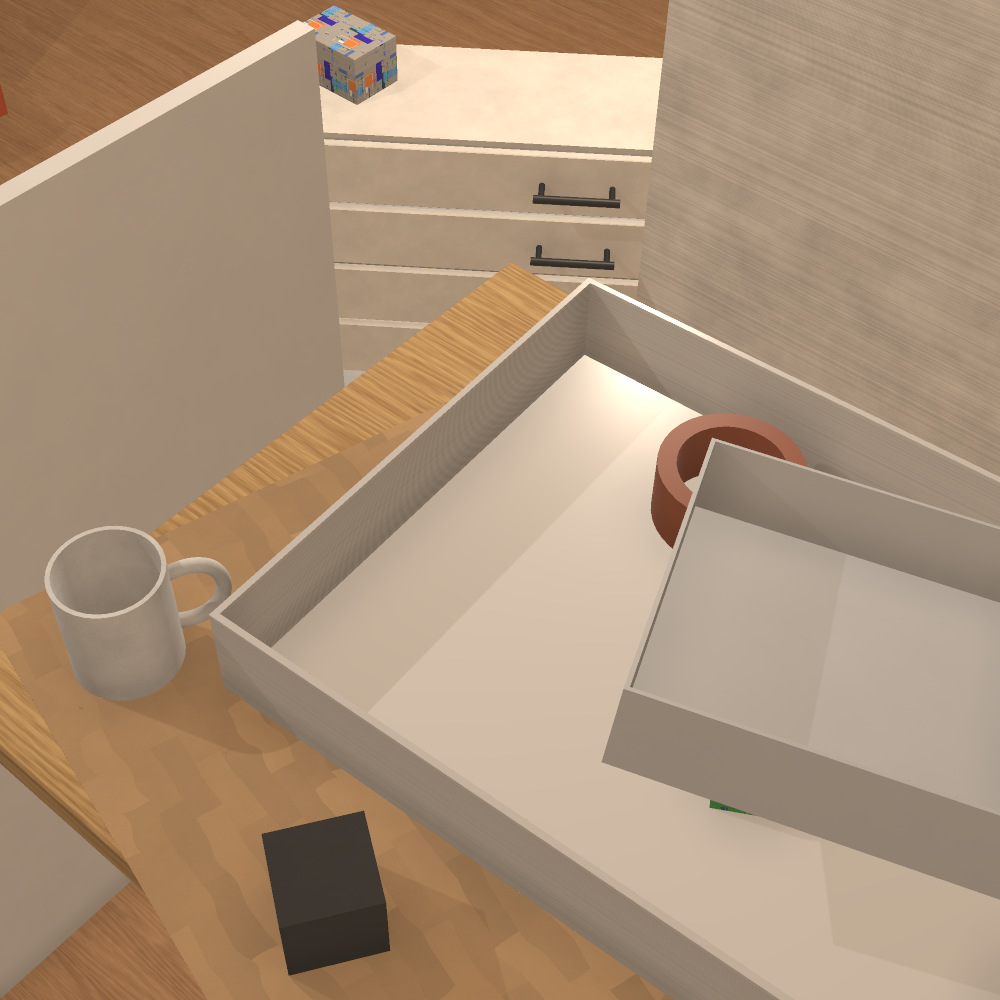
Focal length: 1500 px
the cube at x=327, y=892 to the mug at x=133, y=634 dist:
210 millimetres
camera proximity point x=173, y=701 vs the cube at x=327, y=892:
the cube at x=327, y=892
the mug at x=133, y=634 distance from viewpoint:
905 millimetres
